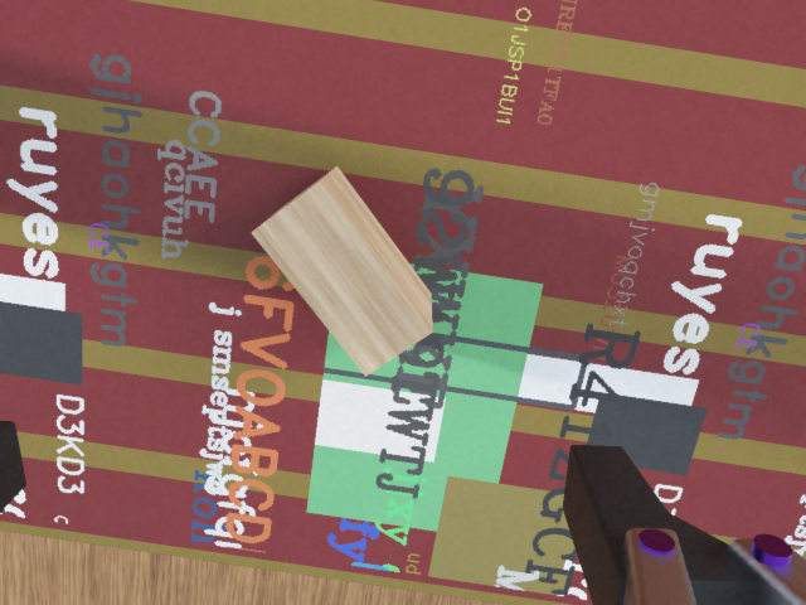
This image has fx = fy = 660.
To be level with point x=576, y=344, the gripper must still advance 14.1 cm.
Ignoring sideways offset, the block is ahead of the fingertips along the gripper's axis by 10.0 cm.
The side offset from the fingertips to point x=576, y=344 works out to 8.3 cm to the right.
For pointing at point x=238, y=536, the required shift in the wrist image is down.
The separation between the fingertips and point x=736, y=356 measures 20.7 cm.
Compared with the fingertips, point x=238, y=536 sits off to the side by 5.8 cm to the left.
